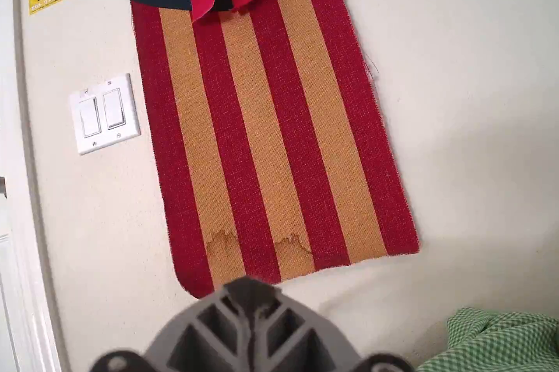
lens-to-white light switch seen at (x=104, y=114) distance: 62.5 cm.
